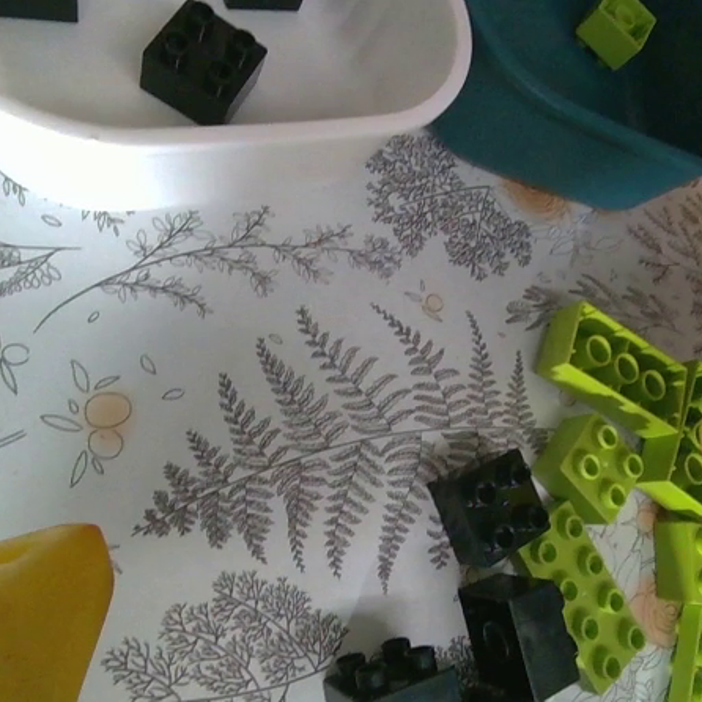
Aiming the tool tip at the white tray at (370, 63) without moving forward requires 15 mm left and 59 mm up.
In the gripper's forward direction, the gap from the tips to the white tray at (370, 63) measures 201 mm.
